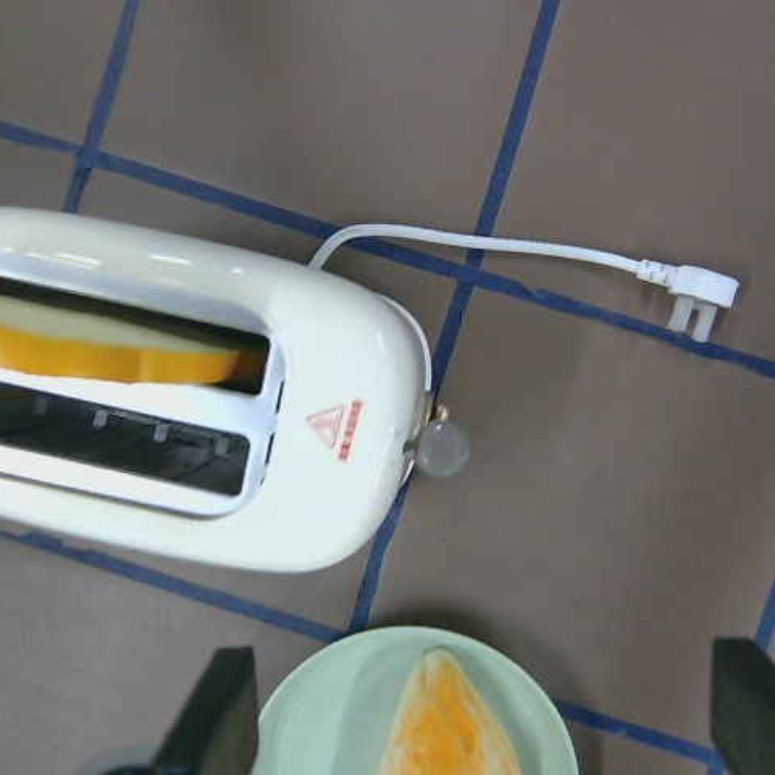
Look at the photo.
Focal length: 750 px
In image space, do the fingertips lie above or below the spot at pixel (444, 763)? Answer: The fingertips appear above the spot at pixel (444, 763) in the picture.
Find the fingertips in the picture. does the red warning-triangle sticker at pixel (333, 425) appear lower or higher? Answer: In the picture, the red warning-triangle sticker at pixel (333, 425) appears higher than the fingertips.
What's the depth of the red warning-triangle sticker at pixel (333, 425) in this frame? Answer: Somewhere near 11.6 in.
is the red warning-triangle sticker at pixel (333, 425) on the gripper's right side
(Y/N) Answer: N
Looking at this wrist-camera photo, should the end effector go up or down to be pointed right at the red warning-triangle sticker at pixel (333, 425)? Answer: That's a move up.
